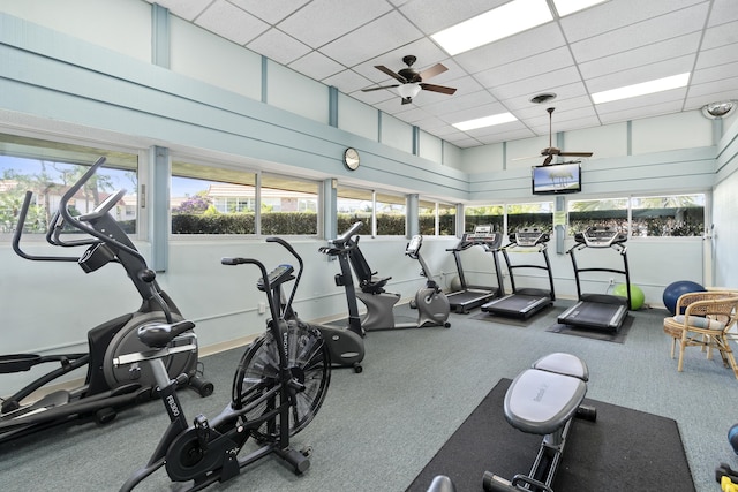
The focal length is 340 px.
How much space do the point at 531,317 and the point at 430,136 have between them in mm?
4357

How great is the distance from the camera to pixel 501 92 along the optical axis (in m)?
5.34

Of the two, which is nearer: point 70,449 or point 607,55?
point 70,449

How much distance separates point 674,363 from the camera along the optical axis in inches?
142

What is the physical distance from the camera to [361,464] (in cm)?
205

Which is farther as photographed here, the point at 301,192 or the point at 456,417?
the point at 301,192

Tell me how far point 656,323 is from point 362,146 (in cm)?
543

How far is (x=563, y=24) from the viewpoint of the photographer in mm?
3627

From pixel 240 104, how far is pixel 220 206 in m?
1.25

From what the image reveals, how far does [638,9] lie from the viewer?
3.37m

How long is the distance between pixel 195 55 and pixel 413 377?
4.10 metres

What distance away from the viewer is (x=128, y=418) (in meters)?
2.57

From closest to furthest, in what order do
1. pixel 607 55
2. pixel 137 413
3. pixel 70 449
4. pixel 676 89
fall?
pixel 70 449 → pixel 137 413 → pixel 607 55 → pixel 676 89

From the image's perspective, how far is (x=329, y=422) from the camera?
250 cm

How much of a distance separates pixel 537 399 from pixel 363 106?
530cm

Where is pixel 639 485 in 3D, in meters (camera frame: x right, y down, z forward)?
(1.48, 1.32, 1.86)

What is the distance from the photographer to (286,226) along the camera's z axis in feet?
16.3

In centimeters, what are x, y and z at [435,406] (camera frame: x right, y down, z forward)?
(54, 129, 273)

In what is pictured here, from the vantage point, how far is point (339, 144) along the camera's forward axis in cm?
517

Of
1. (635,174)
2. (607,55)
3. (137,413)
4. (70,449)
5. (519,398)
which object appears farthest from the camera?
(635,174)

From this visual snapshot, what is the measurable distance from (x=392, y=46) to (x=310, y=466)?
427 centimetres

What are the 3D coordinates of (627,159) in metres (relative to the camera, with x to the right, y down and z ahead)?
(4.99, -1.67, 6.52)
